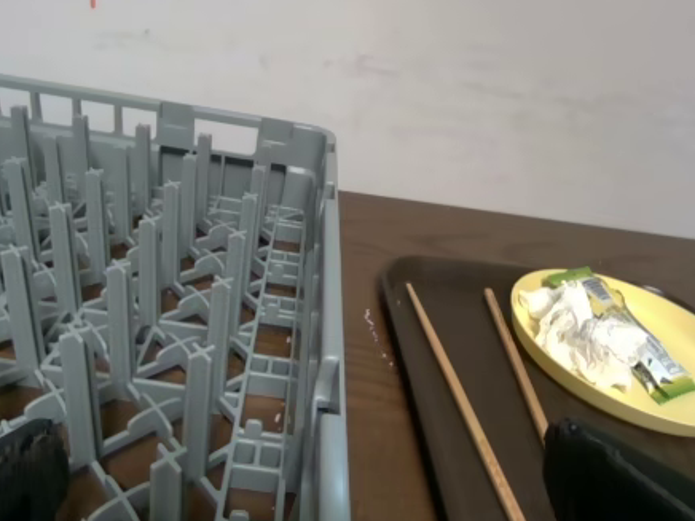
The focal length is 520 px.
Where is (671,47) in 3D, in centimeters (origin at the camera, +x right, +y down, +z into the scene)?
(33.3, -22.1, 56.5)

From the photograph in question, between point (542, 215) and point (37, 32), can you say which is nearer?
point (37, 32)

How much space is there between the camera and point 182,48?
1.719ft

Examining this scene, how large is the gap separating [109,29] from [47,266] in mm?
277

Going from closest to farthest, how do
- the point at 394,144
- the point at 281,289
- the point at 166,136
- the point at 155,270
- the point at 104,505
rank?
the point at 104,505 → the point at 155,270 → the point at 281,289 → the point at 166,136 → the point at 394,144

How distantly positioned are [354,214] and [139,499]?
0.388 metres

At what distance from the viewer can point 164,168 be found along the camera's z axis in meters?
0.481

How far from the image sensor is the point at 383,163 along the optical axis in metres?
0.605

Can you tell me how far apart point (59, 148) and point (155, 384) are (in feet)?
0.833

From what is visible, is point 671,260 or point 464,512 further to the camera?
point 671,260

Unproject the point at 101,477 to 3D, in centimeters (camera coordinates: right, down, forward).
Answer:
(-11.7, 10.3, 23.4)

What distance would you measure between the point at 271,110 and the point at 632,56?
0.382 m

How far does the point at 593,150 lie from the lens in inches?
24.30

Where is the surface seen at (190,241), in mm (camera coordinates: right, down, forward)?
(-133, -16, 426)

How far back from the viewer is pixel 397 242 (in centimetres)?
53.0

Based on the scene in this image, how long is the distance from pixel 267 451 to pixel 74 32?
0.473 meters

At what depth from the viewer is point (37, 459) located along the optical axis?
84 millimetres

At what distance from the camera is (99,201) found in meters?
0.343

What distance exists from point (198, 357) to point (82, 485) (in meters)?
0.101

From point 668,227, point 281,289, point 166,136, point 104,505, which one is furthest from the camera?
point 668,227

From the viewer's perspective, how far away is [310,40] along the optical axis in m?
0.531

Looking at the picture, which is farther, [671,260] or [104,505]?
[671,260]

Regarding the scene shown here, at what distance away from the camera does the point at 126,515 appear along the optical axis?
0.219 metres
